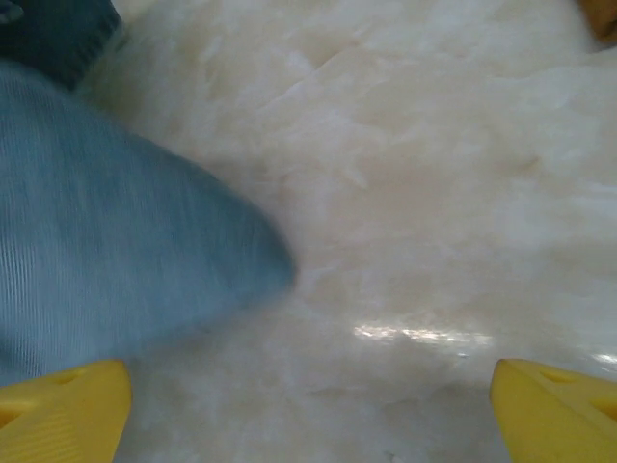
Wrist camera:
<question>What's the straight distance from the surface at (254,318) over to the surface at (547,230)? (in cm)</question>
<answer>~16.2cm</answer>
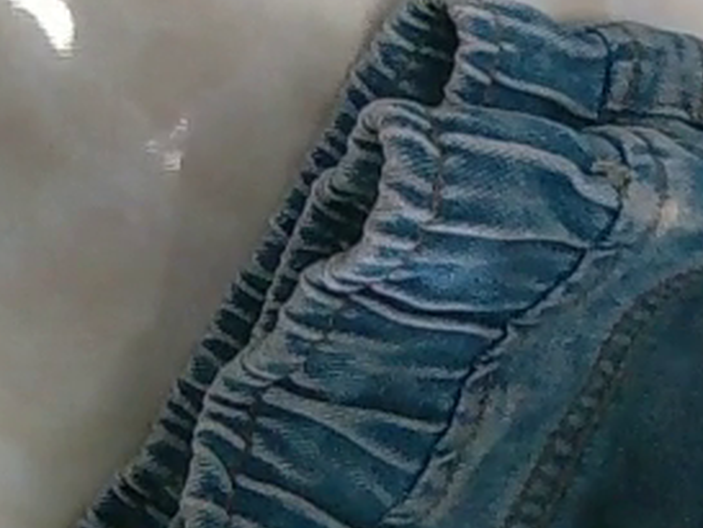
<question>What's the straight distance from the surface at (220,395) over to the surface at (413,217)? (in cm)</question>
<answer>~4.7cm</answer>
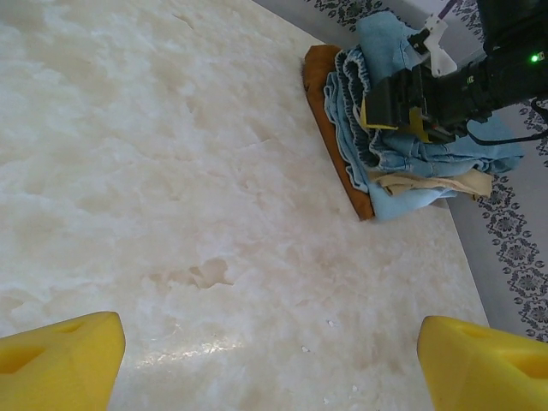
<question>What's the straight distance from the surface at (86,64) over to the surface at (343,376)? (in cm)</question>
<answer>~40.5cm</answer>
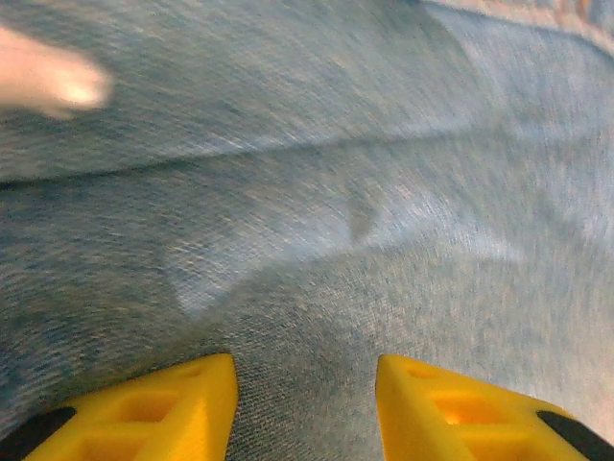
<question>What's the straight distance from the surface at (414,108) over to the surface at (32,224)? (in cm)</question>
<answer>~10.1cm</answer>
